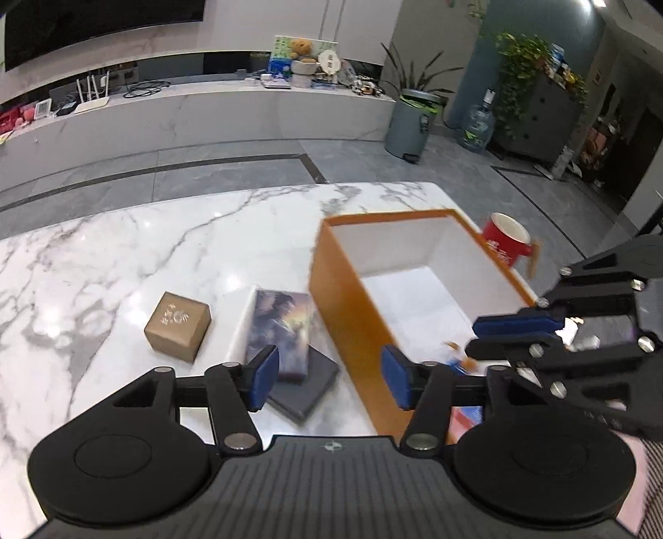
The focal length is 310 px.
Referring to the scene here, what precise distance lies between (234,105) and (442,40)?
153.0cm

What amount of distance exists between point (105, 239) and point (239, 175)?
3.288ft

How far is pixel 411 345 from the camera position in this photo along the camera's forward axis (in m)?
0.388

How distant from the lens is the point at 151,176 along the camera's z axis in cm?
120.6

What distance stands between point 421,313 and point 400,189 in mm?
339

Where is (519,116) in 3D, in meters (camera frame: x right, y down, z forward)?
(1.599, -1.357, 2.023)

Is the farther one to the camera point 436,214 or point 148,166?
point 148,166

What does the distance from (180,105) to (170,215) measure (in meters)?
1.187

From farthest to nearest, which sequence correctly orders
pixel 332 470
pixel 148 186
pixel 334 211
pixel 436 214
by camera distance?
pixel 148 186
pixel 334 211
pixel 436 214
pixel 332 470

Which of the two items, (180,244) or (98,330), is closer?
(98,330)

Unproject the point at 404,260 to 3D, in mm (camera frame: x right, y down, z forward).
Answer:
(111, -23, 468)

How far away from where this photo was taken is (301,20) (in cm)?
130.7

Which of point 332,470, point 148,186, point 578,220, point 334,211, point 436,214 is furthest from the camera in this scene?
point 578,220

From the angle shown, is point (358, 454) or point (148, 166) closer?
point (358, 454)

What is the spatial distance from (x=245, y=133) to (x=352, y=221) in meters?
1.448

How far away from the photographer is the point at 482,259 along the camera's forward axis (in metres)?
0.392

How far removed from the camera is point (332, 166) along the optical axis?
1.526m

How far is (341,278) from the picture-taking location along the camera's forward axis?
0.319 meters

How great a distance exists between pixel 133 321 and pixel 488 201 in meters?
1.886

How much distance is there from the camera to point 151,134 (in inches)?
50.31

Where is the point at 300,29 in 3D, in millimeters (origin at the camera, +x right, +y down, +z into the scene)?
(-184, -1415, 1356)

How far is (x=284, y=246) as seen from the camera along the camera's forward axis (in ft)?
1.530

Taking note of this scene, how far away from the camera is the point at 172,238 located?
43.3 centimetres
